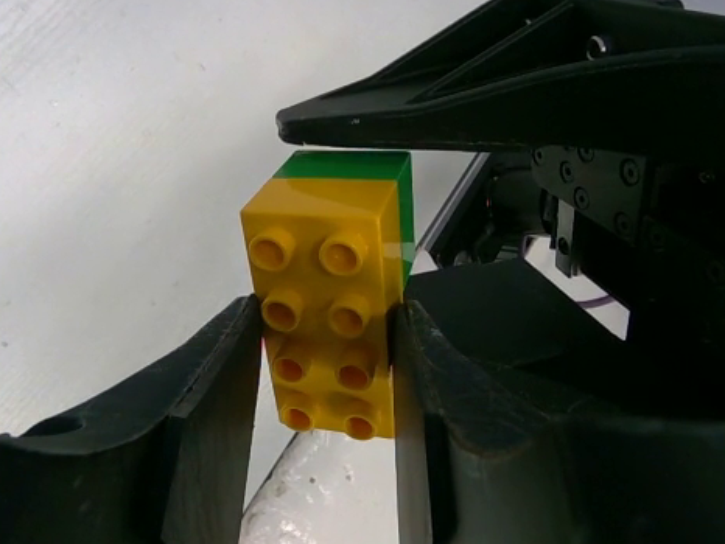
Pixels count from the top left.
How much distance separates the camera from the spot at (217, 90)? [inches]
13.9 inches
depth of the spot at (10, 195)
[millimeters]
282 millimeters
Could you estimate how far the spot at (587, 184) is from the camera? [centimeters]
17.2 centimeters
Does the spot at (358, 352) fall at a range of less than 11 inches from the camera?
yes
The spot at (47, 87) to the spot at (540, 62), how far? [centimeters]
24.4 centimeters
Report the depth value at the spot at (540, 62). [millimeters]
151 millimeters
